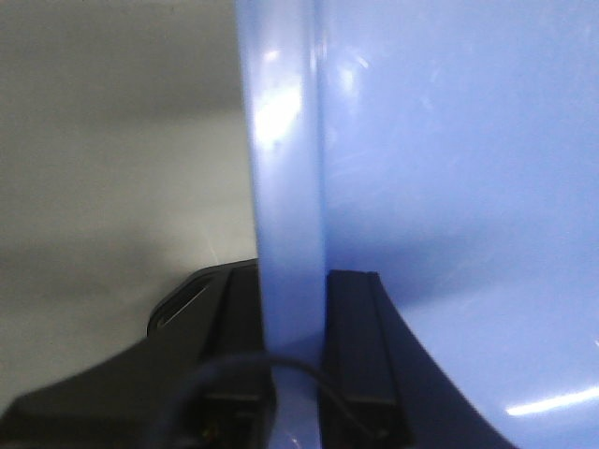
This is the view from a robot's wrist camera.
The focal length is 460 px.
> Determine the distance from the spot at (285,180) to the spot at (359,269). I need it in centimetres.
5.2cm
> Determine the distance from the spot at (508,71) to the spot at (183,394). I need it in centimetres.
8.6cm
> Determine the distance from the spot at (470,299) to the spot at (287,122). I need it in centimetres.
9.2cm
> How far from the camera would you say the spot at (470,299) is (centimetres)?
14.1cm
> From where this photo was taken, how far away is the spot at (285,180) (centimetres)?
8.6cm
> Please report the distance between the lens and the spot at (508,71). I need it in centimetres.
9.6cm
